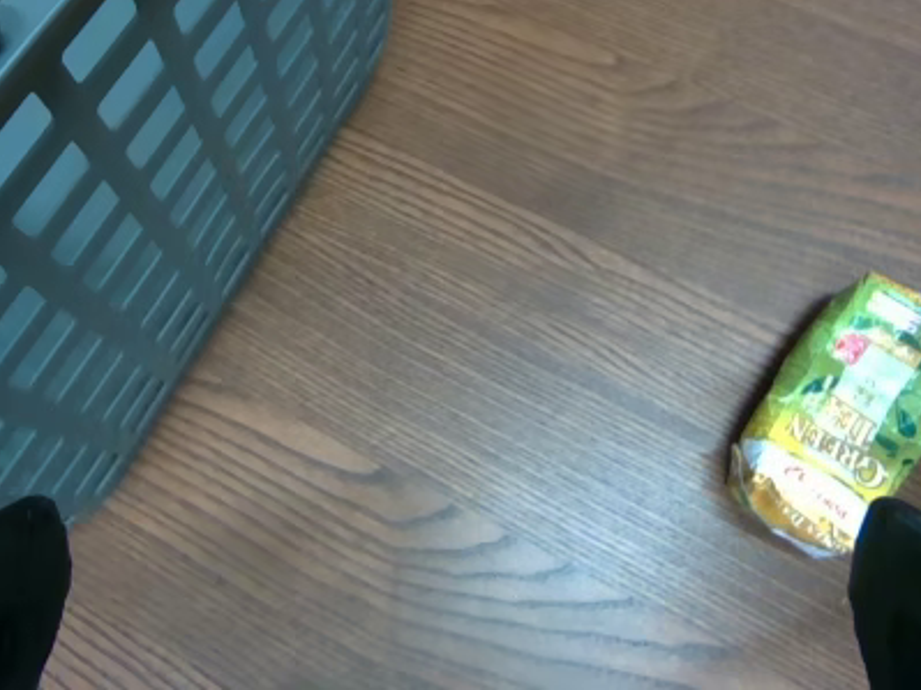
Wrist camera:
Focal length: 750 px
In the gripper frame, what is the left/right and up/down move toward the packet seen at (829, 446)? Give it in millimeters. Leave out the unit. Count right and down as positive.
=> (176, 149)
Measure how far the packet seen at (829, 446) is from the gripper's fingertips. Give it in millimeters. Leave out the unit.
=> 307
